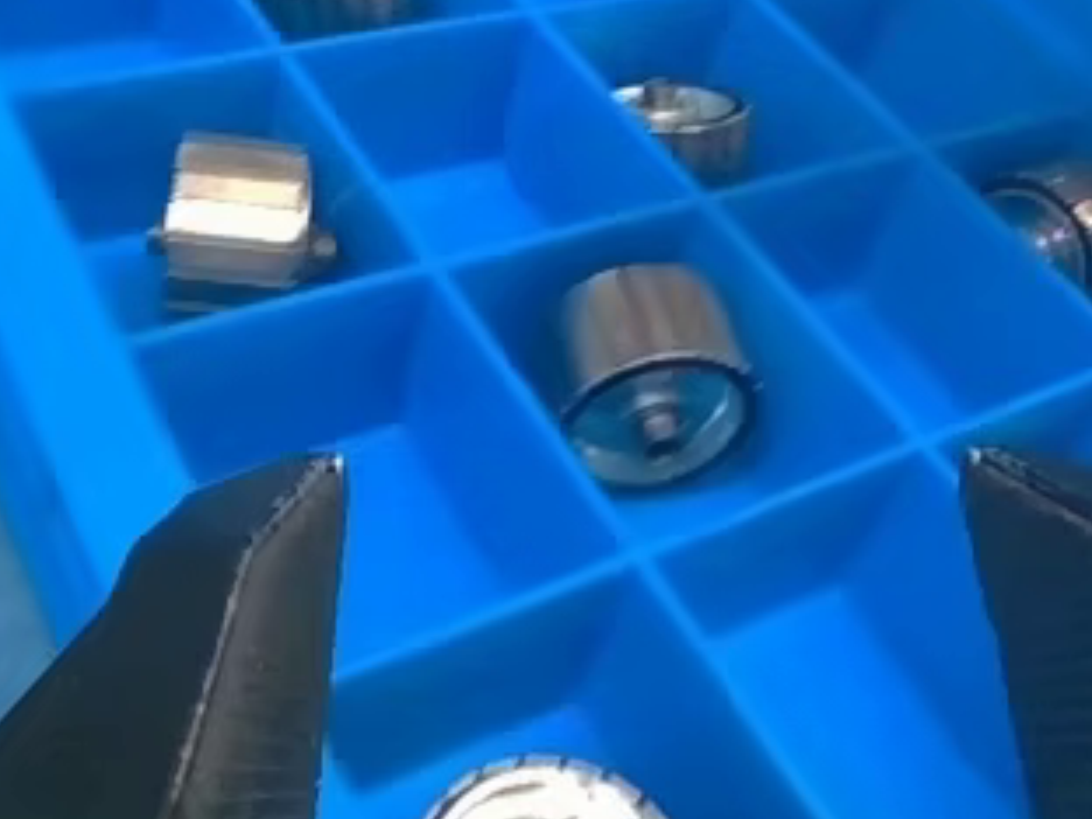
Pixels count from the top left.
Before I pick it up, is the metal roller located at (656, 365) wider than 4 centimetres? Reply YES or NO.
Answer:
NO
